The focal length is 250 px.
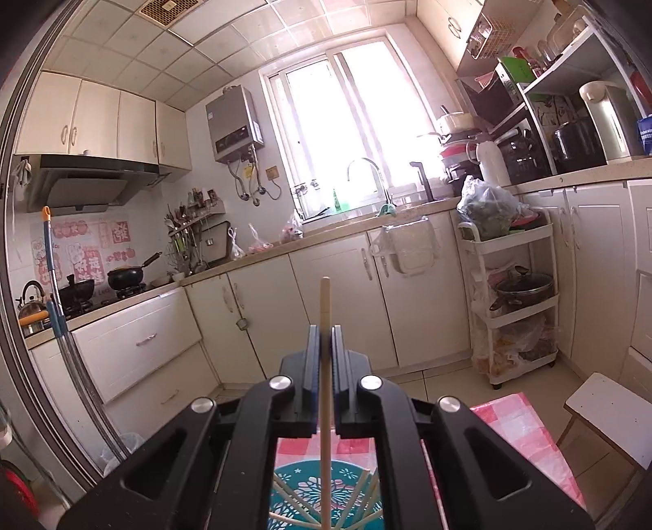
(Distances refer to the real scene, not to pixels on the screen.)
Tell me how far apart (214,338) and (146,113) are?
1.754 meters

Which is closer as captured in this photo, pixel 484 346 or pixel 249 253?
pixel 484 346

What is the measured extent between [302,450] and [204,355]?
4.059ft

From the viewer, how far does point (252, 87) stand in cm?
154.7

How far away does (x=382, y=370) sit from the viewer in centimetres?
114.4

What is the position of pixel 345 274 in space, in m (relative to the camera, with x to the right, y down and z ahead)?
(0.086, 0.006, 1.093)

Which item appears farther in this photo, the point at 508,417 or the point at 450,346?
the point at 450,346

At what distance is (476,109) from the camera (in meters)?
0.917

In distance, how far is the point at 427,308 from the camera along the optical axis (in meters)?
1.024

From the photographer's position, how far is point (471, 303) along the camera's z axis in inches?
33.93

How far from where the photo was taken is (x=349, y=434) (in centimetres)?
6.8

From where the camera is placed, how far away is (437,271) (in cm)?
98.5

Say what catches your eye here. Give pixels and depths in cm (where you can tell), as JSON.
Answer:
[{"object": "wooden chopstick", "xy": [325, 302]}, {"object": "basket", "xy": [305, 472], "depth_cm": 17.8}, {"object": "wheeled rack", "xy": [523, 313], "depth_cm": 69.4}, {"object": "white stool", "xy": [607, 412]}]

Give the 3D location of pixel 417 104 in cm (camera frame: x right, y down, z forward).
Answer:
(64.3, -118.6, 138.5)

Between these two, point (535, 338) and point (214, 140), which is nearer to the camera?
point (535, 338)

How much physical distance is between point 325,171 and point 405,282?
99.5 centimetres

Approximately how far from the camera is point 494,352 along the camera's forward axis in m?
0.779

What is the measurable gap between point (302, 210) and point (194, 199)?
2.872 feet
